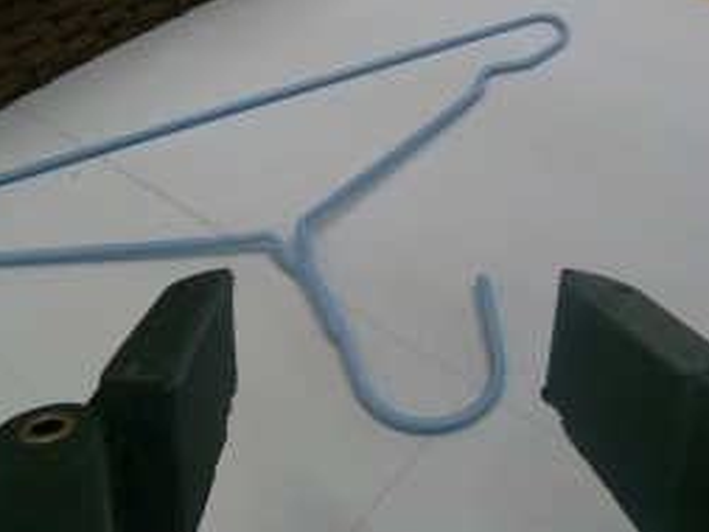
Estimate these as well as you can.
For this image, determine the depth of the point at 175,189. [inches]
I'd estimate 10.4 in.
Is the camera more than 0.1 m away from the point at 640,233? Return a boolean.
True
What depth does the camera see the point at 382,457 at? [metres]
About 0.175 m from the camera.
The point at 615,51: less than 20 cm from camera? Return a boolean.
False
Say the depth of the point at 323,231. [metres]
Estimated at 0.242 m.
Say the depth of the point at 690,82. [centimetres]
30.1 cm or so.
